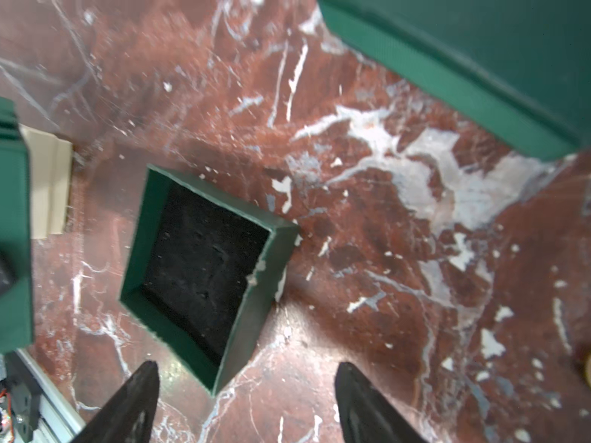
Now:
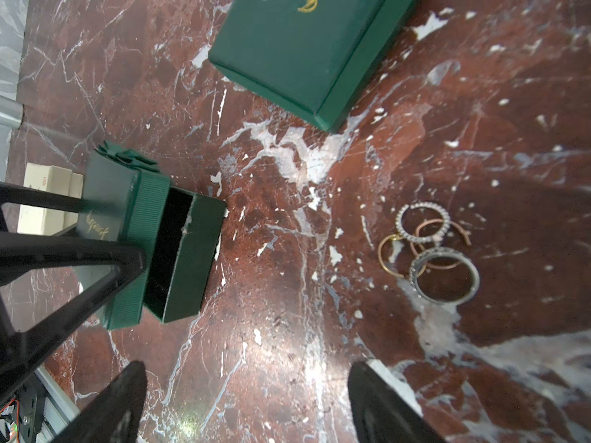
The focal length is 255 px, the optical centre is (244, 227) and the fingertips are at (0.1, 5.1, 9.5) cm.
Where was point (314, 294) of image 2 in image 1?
[444, 388]
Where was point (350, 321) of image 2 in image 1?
[505, 440]
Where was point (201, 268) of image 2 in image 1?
[260, 314]
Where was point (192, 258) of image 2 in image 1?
[254, 308]
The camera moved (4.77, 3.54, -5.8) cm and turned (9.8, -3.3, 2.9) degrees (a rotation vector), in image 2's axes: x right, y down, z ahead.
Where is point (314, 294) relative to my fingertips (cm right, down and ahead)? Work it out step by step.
In image 1: (444, 388)
Lens distortion: small
Without the rotation = (444, 388) rotated by (-9.8, 3.3, -2.9) degrees = (511, 455)
Shift in x = 511 - 314 = 197 px
Pixels from centre = 511 - 244 = 267 px
Depth = (focal length · move right - pixels from centre · move ahead) / shift = (255 · 4.77 - 267 · (-5.8)) / 197 = (1216.35 - (-1548.6)) / 197 = 2764.95 / 197 = 14.0 cm
Right of the camera ≈ 3.9 cm
Down from the camera ≈ 3.5 cm
Offset = (right, down, depth) - fingertips = (3.9, 3.5, 14.0) - (0.1, 5.1, 9.5) = (3.8, -1.6, 4.5) cm
Between the fingers? no
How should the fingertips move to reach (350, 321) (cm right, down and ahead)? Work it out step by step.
In image 1: (505, 440)
Lens distortion: small
Without the rotation = (505, 440) rotated by (-9.8, 3.3, -2.9) degrees = (607, 530)
Shift in x = 607 - 350 = 257 px
Pixels from centre = 607 - 244 = 363 px
Depth = (focal length · move right - pixels from centre · move ahead) / shift = (255 · 4.77 - 363 · (-5.8)) / 257 = (1216.35 - (-2105.4)) / 257 = 3321.75 / 257 = 12.9 cm
Right of the camera ≈ 5.4 cm
Down from the camera ≈ 4.5 cm
Offset = (right, down, depth) - fingertips = (5.4, 4.5, 12.9) - (0.1, 5.1, 9.5) = (5.3, -0.6, 3.4) cm
Between the fingers? no
